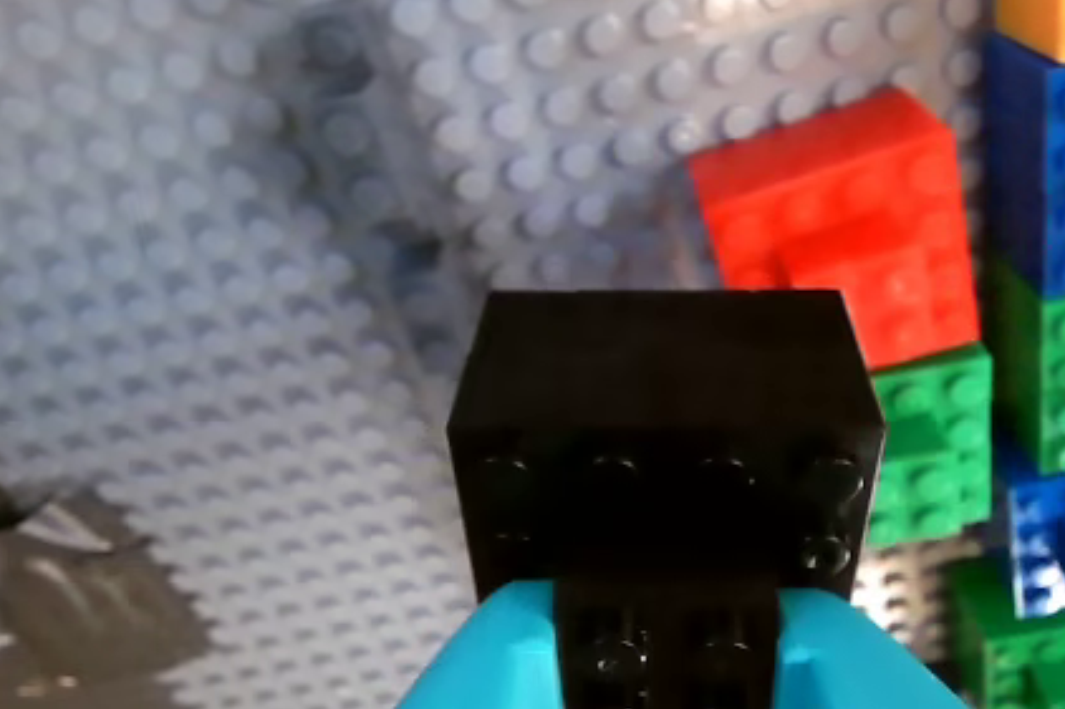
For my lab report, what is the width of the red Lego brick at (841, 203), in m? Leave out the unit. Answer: 0.030
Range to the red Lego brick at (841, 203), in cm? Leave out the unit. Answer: 10.5
